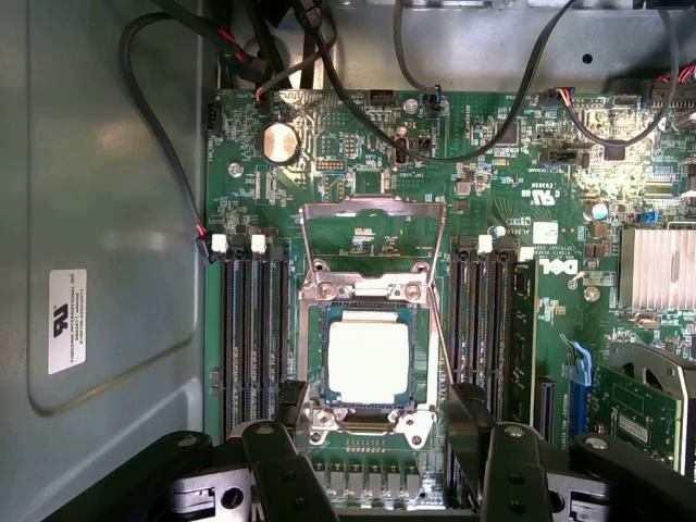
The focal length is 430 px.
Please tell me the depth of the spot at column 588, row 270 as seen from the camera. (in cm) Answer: 23.0cm.
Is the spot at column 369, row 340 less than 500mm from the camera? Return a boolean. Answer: True
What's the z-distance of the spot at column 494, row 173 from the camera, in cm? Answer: 22.9cm.
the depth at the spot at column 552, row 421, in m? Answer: 0.226m.
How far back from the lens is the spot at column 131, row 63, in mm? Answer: 158mm.
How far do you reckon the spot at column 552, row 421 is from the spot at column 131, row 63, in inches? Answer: 10.1in.
